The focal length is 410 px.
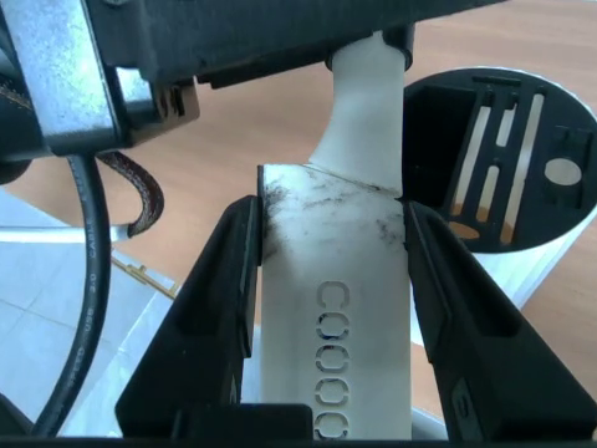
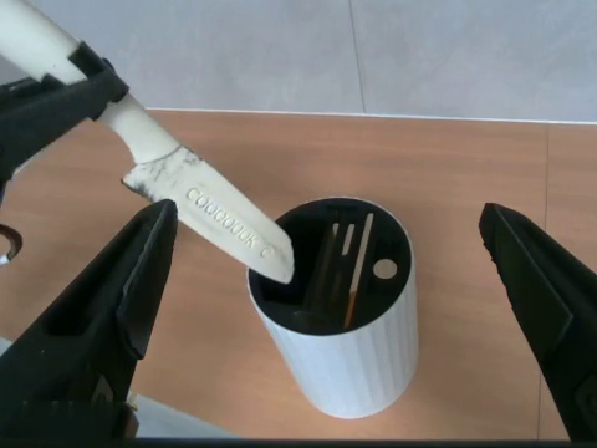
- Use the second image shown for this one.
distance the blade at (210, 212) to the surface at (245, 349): 12.6 in
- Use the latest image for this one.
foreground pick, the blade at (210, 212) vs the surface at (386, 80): the blade at (210, 212)
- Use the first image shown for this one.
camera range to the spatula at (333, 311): 4.5 in
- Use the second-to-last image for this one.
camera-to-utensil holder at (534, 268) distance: 9.3 in
